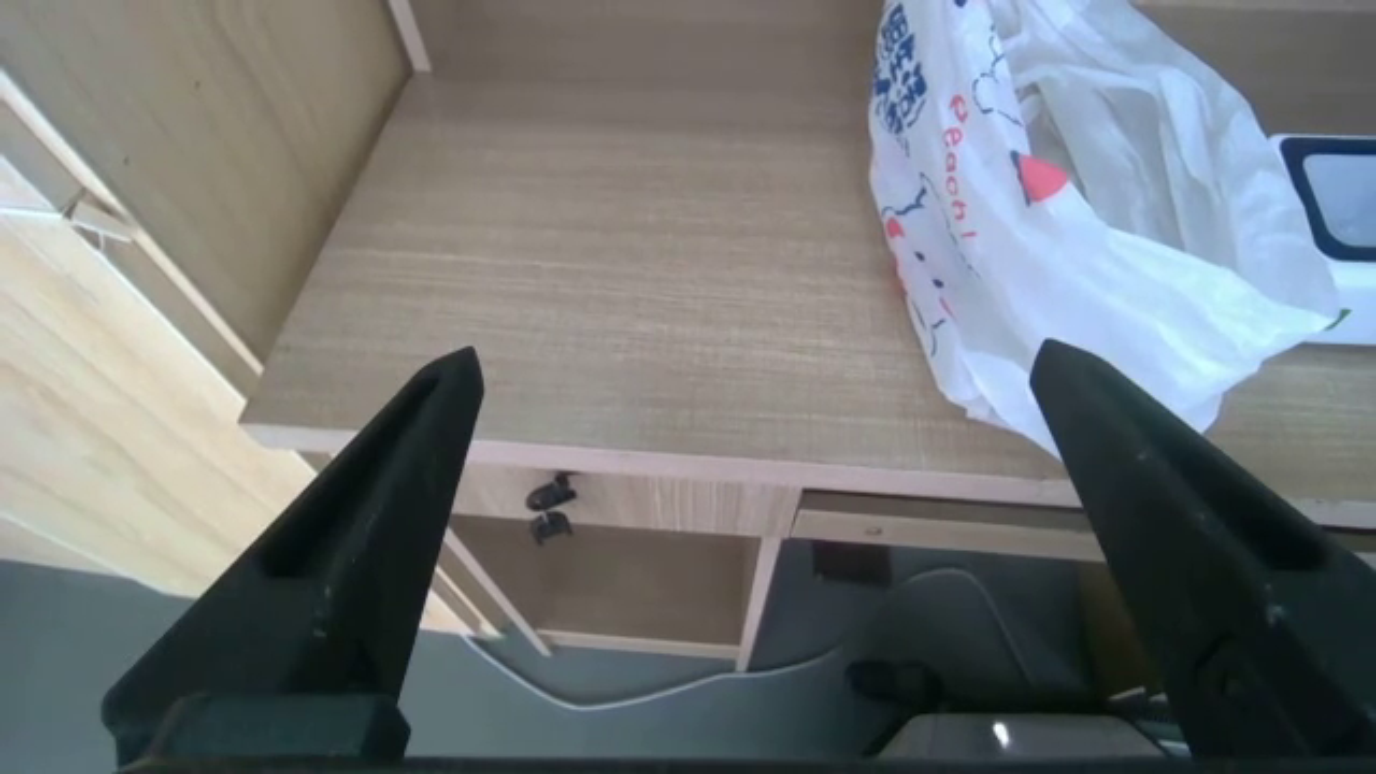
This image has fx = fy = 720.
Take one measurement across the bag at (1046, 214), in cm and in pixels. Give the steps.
True span: about 20.2 cm
Edge pixels: (896, 264), (1270, 142)
Span in pixels = sqrt((1270 - 896)^2 + (264 - 142)^2) = 393 px
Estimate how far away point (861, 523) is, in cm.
43.9
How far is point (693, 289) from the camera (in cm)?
41.1
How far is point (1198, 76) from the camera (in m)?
0.399
